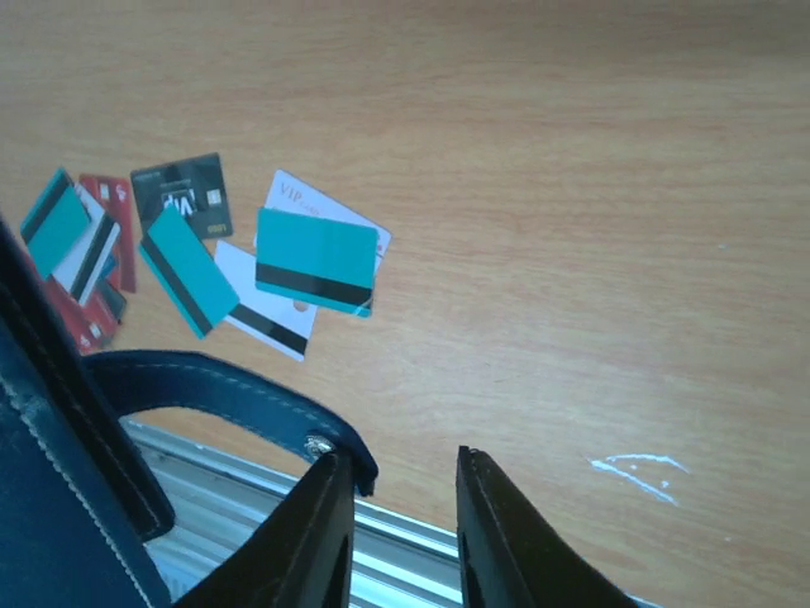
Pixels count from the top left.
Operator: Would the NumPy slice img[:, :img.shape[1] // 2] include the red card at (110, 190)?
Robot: Yes
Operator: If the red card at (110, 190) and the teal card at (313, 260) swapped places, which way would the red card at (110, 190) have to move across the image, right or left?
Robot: Right
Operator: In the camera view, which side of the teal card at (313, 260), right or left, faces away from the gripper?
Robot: Left
